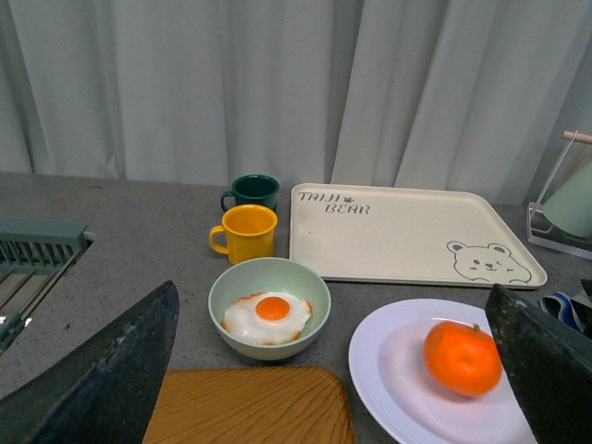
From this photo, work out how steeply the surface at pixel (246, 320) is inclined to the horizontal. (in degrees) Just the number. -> 7
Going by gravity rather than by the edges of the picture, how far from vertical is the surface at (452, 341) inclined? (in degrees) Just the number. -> 67
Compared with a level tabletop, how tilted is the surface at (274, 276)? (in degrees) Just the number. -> 66
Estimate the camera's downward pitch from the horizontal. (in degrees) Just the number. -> 32
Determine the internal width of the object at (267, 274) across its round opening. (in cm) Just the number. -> 13.0
